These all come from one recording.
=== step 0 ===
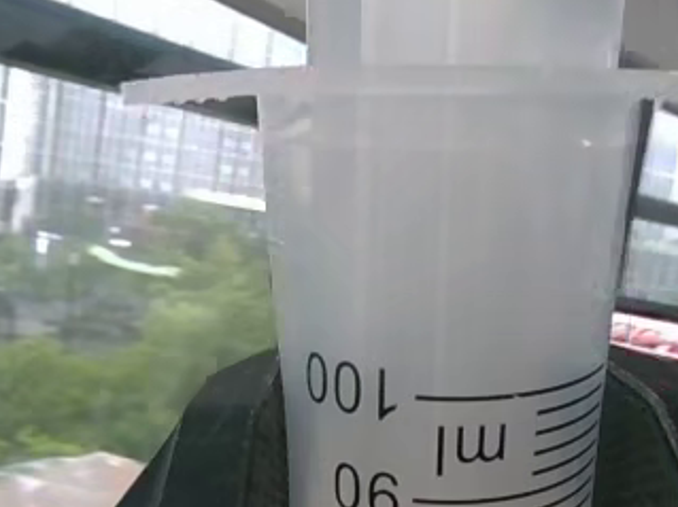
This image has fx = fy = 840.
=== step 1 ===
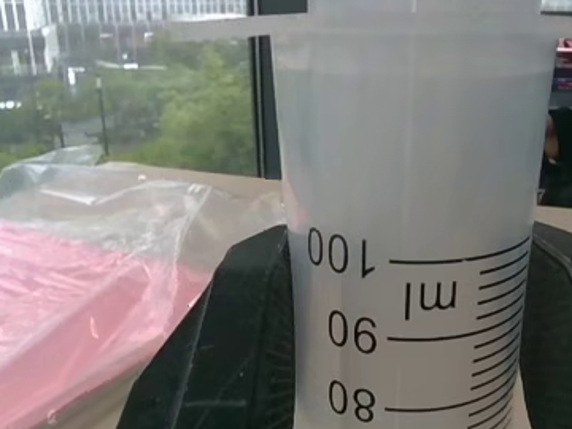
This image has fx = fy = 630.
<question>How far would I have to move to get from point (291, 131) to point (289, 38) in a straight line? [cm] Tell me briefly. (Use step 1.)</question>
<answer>About 1.1 cm.</answer>
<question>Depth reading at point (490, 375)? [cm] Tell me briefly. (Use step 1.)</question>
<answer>8.2 cm from the camera.</answer>
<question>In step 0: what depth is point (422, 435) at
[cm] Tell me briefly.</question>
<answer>Point (422, 435) sits about 7.3 cm away.</answer>
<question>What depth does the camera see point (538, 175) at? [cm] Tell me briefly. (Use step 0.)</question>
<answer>That's 7.1 cm.</answer>
